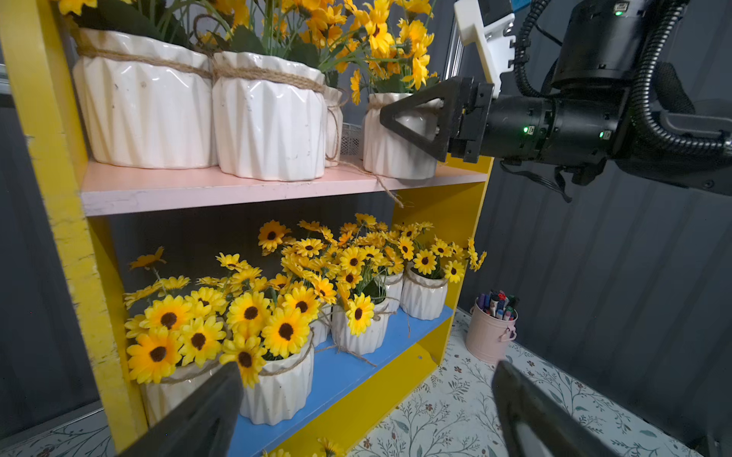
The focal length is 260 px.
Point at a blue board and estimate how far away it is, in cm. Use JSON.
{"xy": [341, 372], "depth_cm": 36.6}
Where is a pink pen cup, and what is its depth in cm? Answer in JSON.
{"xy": [492, 332], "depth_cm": 58.9}
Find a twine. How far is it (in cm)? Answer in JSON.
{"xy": [87, 51], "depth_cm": 16.4}
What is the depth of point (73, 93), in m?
0.17
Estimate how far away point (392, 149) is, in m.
0.28
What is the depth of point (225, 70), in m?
0.18
